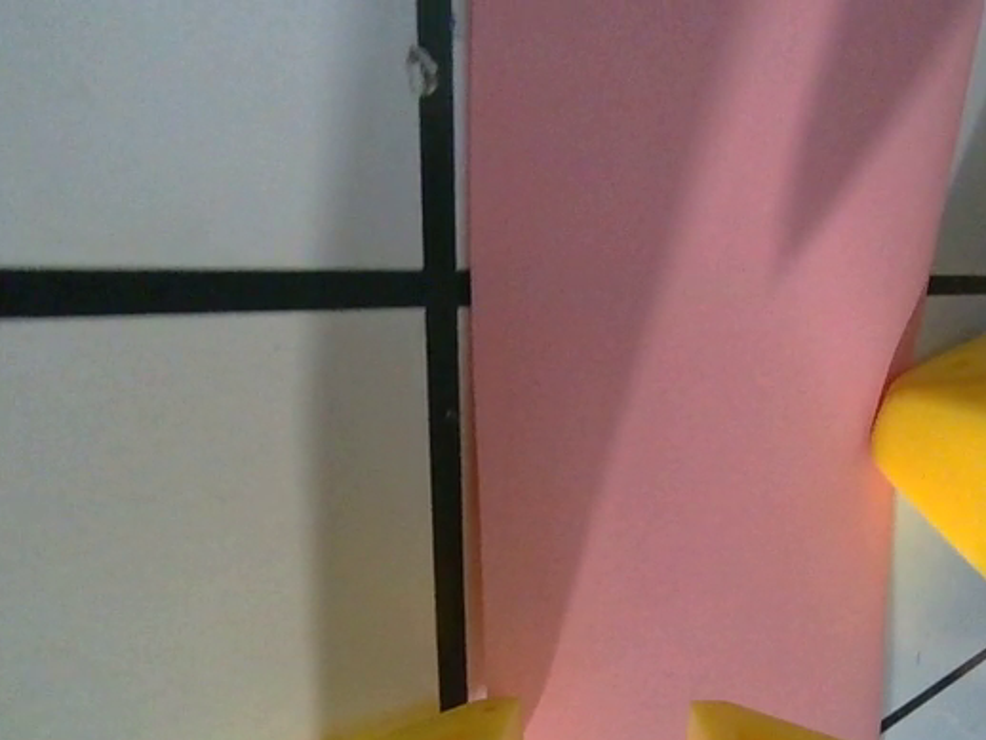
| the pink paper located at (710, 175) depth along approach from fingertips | 3.9 centimetres |
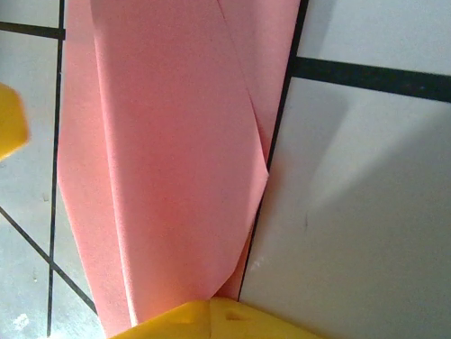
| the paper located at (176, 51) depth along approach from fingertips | 2.3 centimetres |
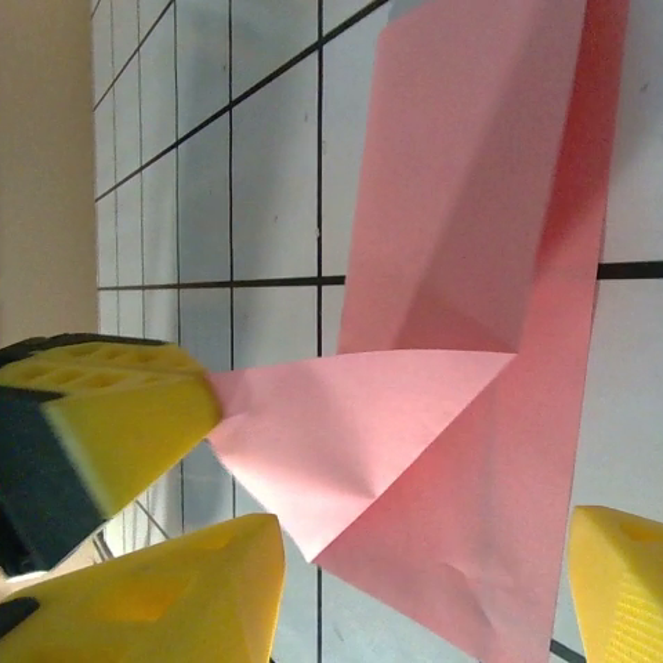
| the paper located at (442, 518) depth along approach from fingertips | 6.6 centimetres |
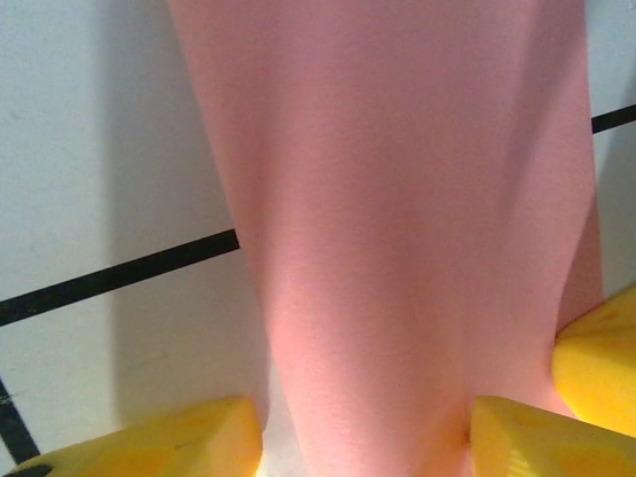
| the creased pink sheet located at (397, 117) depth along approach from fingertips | 2.5 centimetres |
